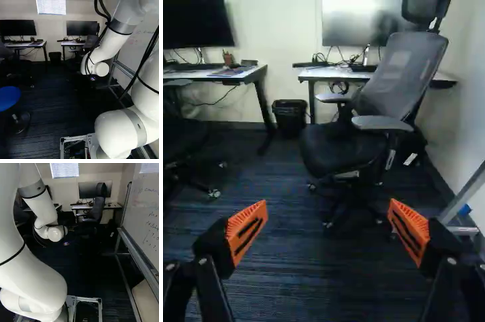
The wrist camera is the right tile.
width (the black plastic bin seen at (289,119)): 33.2 centimetres
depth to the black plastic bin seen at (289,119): 179.4 centimetres
